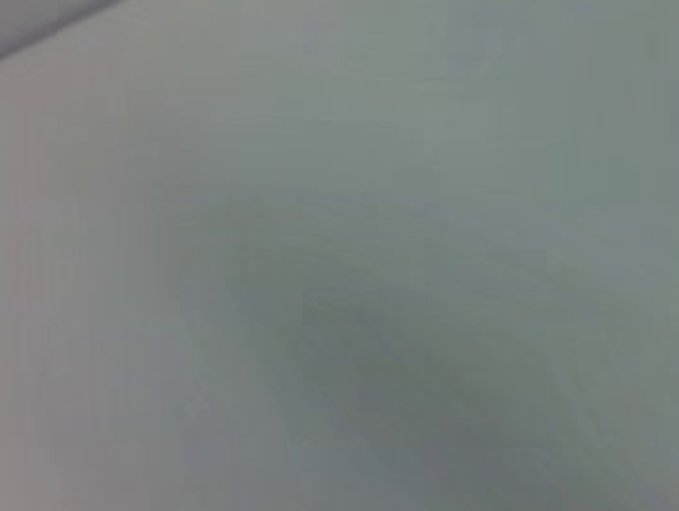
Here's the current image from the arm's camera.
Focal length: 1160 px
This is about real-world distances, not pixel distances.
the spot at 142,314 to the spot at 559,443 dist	11.3 centimeters
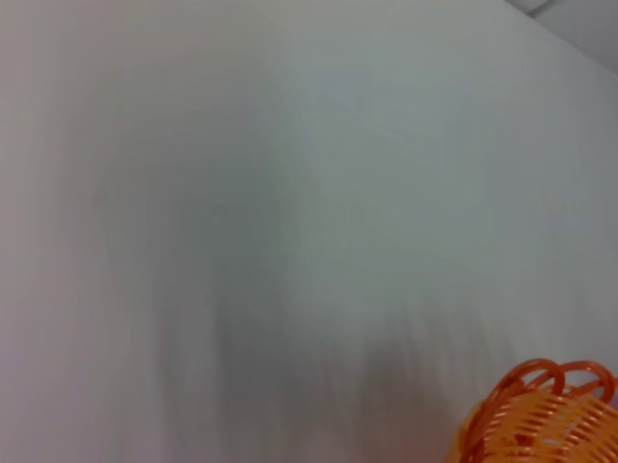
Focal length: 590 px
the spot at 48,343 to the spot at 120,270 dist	3.1 centimeters
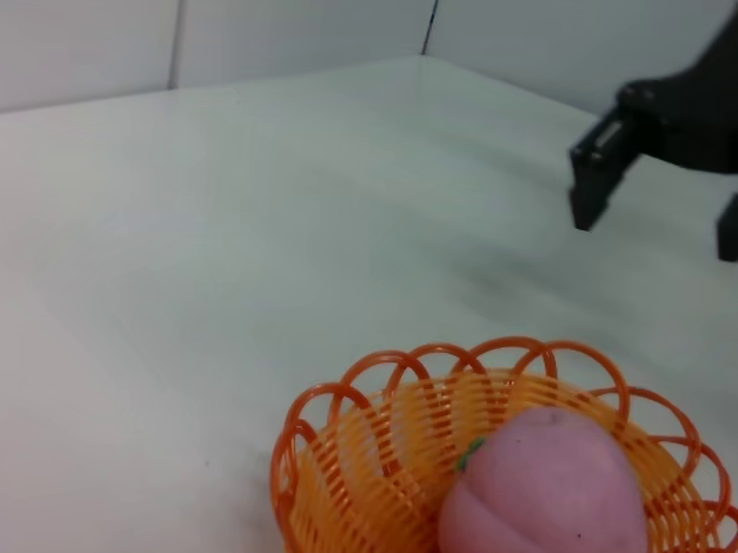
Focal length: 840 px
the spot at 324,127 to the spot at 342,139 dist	2.3 centimeters
